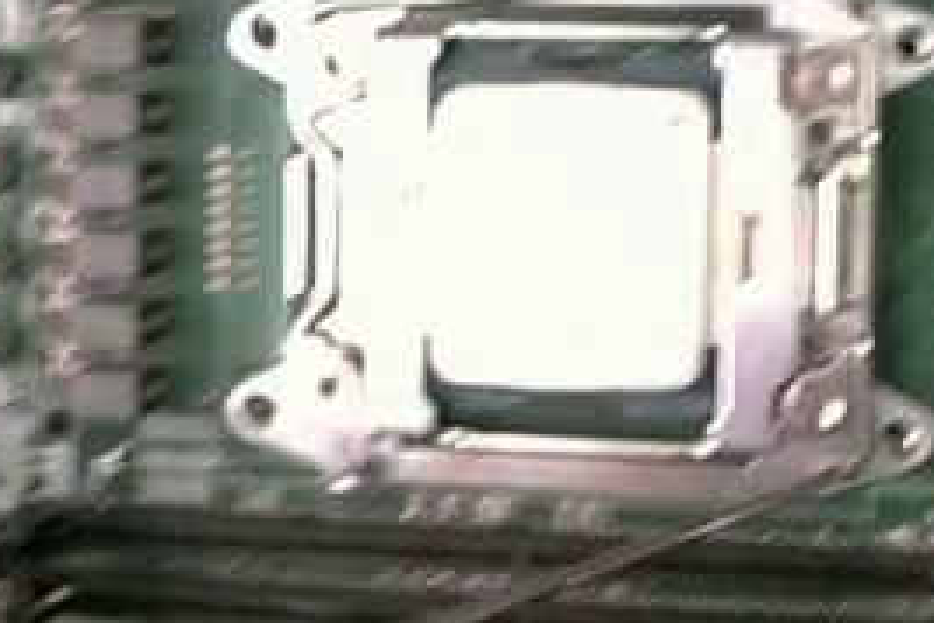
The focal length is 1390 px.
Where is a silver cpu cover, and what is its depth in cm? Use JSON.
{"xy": [578, 201], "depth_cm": 19.3}
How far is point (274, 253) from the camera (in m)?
0.205
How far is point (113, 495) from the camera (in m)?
0.209
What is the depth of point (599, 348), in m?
0.194
